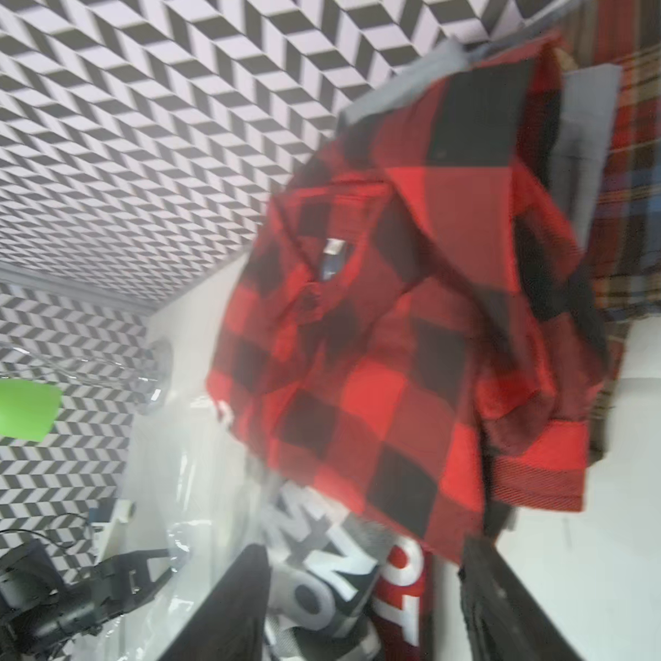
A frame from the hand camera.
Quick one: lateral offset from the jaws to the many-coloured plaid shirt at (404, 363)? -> right: 3.4 centimeters
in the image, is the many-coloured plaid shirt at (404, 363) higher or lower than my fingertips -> higher
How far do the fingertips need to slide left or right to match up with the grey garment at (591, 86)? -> right: 11.6 centimeters
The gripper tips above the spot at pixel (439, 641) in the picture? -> yes
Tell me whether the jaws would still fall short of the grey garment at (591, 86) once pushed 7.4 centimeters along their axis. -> yes
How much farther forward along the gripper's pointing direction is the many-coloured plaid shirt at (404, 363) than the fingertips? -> around 10.1 centimeters
